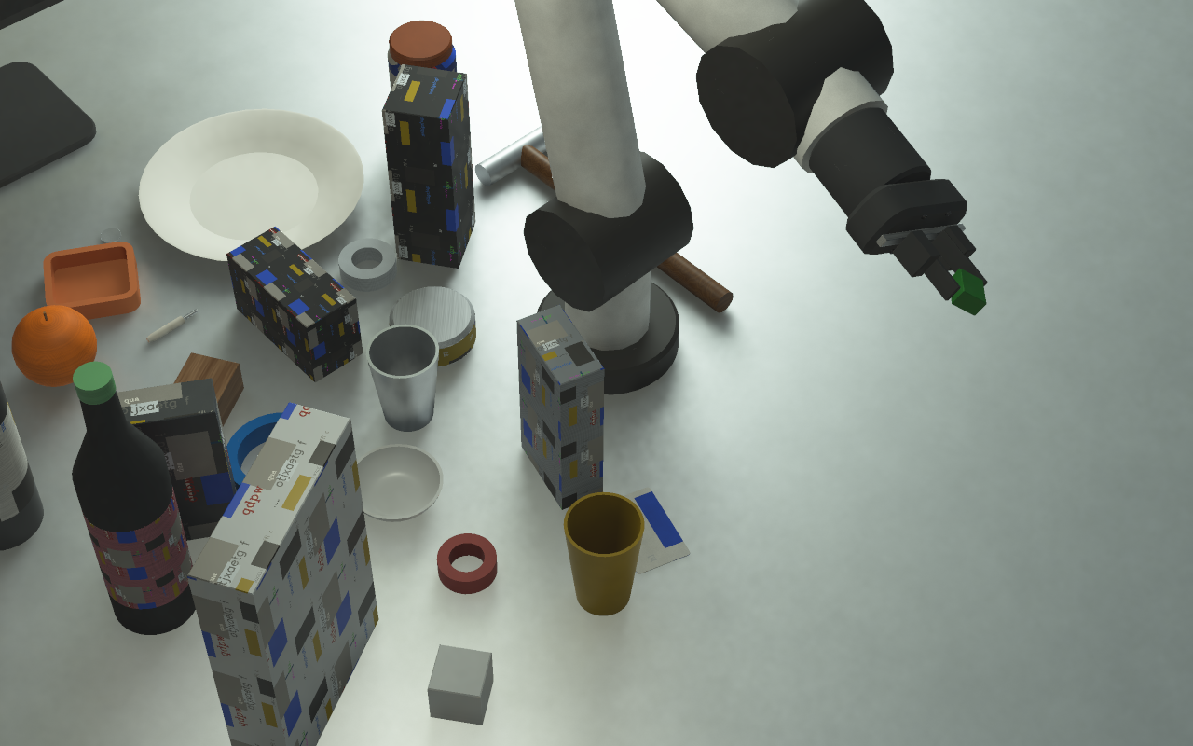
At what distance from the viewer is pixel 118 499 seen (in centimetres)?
156.8

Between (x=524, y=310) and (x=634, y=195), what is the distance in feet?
0.816

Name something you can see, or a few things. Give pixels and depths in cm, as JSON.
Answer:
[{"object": "box", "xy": [561, 405], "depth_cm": 169.1}, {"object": "plate", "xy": [250, 182], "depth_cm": 209.0}]

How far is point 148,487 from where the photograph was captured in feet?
5.176

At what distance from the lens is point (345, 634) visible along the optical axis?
1.637 m

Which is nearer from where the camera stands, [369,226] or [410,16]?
[369,226]

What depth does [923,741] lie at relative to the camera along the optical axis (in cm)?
164.2

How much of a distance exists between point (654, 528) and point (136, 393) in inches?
18.91

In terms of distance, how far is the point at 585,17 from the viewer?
1.646m

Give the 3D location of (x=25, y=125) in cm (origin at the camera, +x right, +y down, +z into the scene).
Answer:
(-62.8, -27.2, 214.0)

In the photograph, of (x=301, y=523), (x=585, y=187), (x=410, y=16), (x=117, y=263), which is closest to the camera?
(x=301, y=523)

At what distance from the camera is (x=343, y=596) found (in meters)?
1.607

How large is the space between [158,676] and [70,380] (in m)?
0.345

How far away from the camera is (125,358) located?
192.6 cm

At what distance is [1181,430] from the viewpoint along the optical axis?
1.870 m

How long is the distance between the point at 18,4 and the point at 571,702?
3.213ft

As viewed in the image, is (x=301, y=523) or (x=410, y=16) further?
(x=410, y=16)

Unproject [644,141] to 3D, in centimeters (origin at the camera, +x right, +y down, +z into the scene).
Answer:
(5.3, -25.5, 214.2)
